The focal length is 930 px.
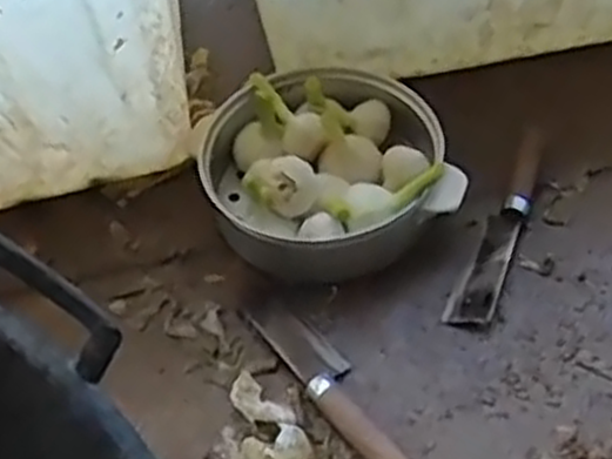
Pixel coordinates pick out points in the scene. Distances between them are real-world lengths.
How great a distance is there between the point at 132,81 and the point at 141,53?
3.4 centimetres

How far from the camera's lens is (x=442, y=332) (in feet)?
2.75

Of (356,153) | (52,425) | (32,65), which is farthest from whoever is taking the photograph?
(356,153)

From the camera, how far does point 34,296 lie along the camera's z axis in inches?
26.65

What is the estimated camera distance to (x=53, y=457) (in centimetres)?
71.4

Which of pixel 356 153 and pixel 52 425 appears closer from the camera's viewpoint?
pixel 52 425

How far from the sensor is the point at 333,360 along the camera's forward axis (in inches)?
32.47

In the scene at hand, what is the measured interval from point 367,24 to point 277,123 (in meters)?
0.14

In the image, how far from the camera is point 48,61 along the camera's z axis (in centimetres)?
79.9

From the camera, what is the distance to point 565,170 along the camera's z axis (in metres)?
0.93

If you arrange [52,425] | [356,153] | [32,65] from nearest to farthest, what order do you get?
[52,425]
[32,65]
[356,153]

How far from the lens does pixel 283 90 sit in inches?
37.47

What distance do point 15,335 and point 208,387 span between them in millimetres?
204

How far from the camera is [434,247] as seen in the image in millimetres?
894

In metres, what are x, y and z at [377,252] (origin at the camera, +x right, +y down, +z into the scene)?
(0.067, 0.021, 0.861)

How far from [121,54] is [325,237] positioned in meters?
0.24

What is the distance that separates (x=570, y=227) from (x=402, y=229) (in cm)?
16.5

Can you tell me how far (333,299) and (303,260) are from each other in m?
0.05

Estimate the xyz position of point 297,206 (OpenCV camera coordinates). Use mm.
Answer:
(-7, -22, 852)

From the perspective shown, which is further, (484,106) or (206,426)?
(484,106)

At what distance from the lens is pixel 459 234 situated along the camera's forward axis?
0.90 metres

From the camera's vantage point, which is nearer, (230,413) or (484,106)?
(230,413)

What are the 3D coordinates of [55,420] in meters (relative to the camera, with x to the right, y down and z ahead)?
(-0.185, 0.141, 0.702)
